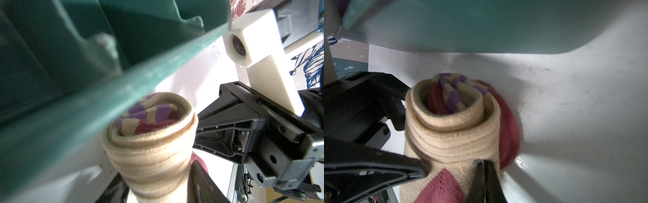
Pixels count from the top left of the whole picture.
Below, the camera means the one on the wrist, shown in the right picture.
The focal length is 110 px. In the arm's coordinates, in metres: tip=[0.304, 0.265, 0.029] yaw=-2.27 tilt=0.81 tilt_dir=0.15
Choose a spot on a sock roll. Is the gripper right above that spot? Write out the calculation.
Sock roll: pixel (453, 126)
Spot straight below the gripper: (484, 164)
Gap right in the image ≈ 0.000 m
Gap up in the image ≈ 0.034 m
Image right, in the arm's axes = (cos(yaw), sin(yaw)) = (cos(-2.27), sin(-2.27)) = (-0.644, -0.765)
Image up, in the arm's axes = (-sin(yaw), cos(yaw)) = (0.765, -0.644)
Move = gap right · image right + gap up · image up = 0.000 · (-0.644, -0.765) + 0.034 · (0.765, -0.644) = (0.026, -0.022) m
New position = tip + move = (0.304, 0.265) + (0.026, -0.022) = (0.330, 0.243) m
Length of the move = √(0.026² + (-0.022)²) = 0.034 m
Lined up (within 0.02 m)? 0.034 ≥ 0.02, so no
